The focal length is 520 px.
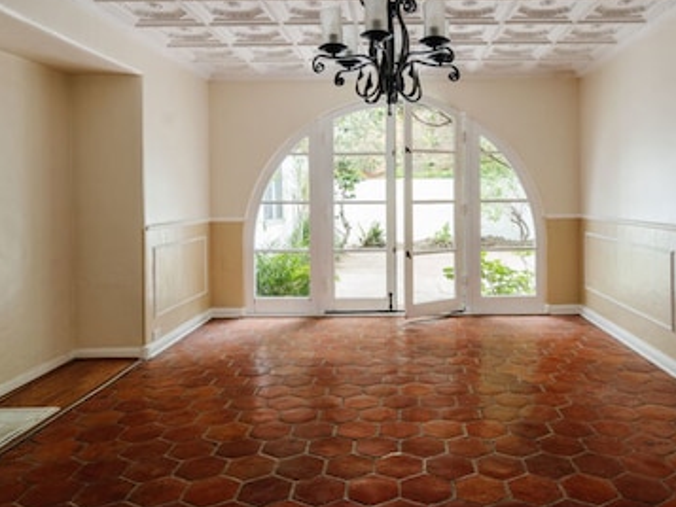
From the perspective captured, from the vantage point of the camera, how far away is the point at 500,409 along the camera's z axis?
327 cm

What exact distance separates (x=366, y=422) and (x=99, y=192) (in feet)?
9.69

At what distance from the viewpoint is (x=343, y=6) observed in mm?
3504

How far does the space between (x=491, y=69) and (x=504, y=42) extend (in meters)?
0.90

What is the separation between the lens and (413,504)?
236 centimetres

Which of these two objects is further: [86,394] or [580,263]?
[580,263]

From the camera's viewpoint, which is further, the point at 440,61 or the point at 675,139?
the point at 675,139

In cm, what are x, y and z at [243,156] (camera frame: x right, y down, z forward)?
(-102, -111, 591)

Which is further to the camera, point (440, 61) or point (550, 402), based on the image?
point (550, 402)

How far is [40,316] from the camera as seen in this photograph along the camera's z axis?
4397 mm

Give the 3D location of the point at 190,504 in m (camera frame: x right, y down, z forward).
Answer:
(-0.63, 1.09, 2.52)

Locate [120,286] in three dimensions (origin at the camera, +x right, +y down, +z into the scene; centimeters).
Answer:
(-177, 25, 467)

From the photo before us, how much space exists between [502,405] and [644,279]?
1.83 metres

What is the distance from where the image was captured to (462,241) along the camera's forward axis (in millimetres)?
5738

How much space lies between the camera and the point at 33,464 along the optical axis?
2999 mm

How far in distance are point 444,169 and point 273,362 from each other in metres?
2.75

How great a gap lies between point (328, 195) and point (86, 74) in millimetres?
2585

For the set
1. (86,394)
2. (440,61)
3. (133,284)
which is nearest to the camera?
(440,61)

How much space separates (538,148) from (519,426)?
11.4 feet

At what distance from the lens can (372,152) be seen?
19.2 feet

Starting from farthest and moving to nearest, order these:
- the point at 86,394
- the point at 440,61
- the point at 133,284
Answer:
the point at 133,284, the point at 86,394, the point at 440,61

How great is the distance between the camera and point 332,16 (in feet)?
8.43

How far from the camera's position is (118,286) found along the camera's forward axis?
4671mm
